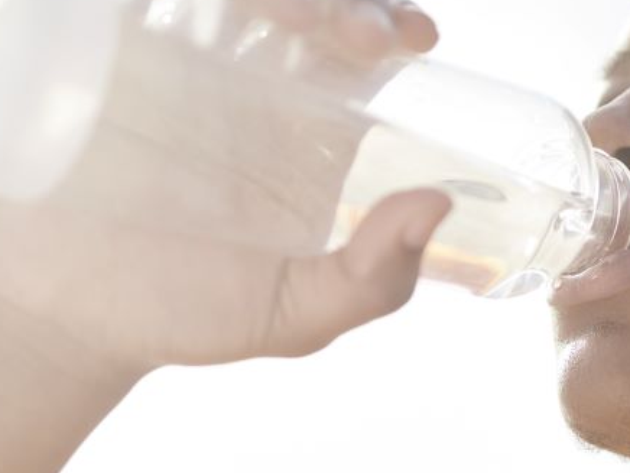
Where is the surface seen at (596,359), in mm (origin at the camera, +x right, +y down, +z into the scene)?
(426, 186, 2031)

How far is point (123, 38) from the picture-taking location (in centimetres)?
167

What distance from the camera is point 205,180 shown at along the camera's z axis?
1.73 m

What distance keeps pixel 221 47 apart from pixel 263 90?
8 centimetres

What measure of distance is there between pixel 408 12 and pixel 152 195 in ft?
1.28

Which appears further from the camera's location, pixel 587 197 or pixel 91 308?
pixel 587 197

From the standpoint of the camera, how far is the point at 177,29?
1.72 m

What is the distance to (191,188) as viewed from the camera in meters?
1.71

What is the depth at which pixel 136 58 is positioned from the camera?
5.59 ft

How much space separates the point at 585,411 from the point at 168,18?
0.85 metres

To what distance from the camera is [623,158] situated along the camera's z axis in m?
2.15

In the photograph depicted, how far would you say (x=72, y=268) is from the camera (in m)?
1.67

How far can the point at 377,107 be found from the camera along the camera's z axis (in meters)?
1.91

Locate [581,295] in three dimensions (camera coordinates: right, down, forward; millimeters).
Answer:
(414, 92, 2083)

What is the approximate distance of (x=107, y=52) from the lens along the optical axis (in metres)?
1.44

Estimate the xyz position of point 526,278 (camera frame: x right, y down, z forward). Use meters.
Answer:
(0.32, 0.06, 2.03)

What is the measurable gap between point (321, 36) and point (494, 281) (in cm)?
54

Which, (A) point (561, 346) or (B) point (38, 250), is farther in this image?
(A) point (561, 346)

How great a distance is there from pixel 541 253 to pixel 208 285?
589mm

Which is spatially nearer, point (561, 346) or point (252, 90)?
point (252, 90)

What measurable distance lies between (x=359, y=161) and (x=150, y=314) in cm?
41
